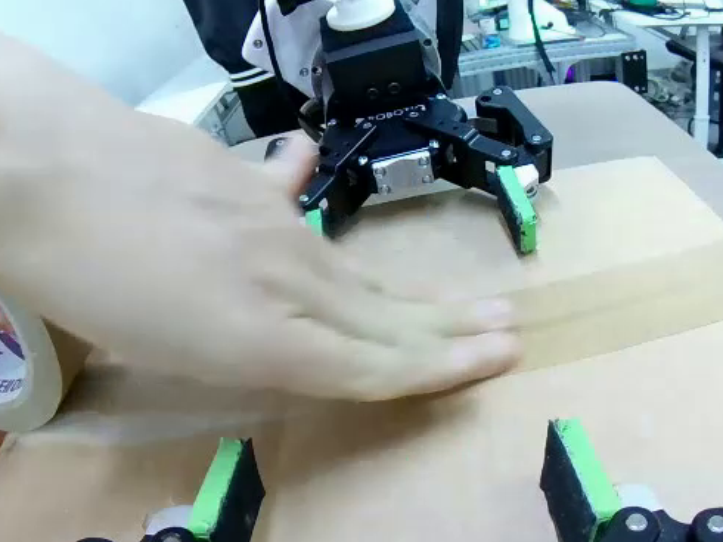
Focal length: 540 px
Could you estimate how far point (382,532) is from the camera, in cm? 13.3
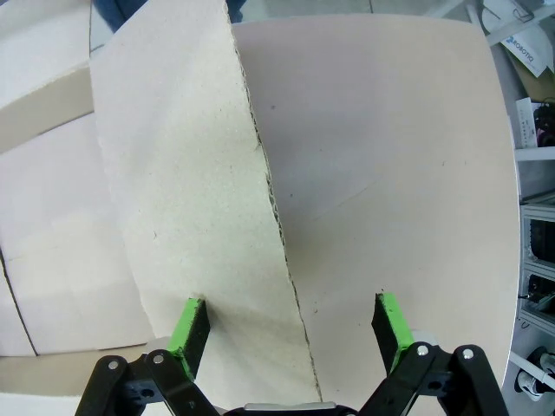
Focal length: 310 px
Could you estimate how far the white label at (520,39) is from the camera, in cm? 98.6
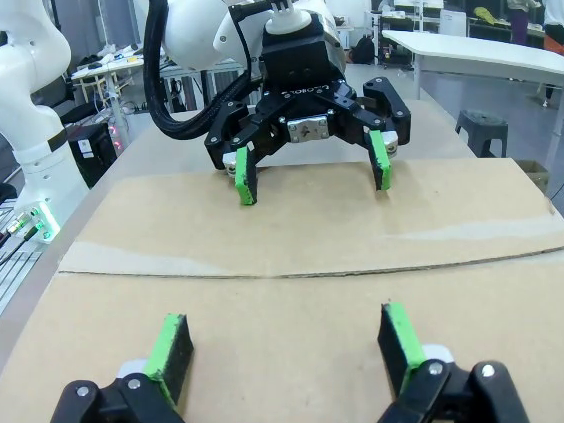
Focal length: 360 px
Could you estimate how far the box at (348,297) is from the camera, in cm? 17.2
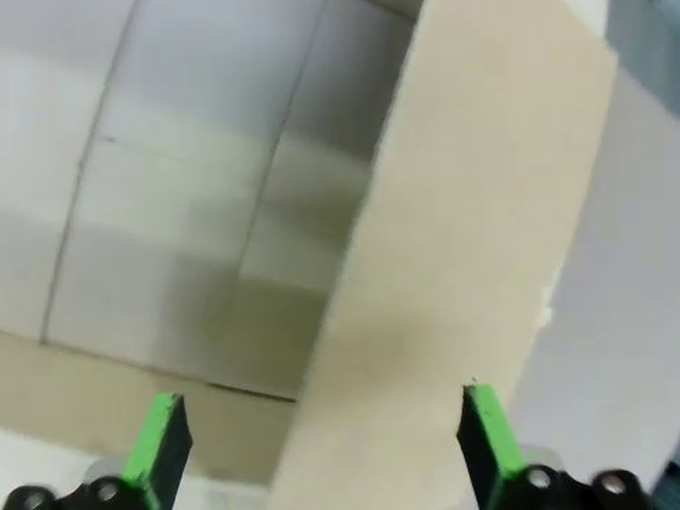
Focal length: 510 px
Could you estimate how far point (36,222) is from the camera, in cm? 24.7
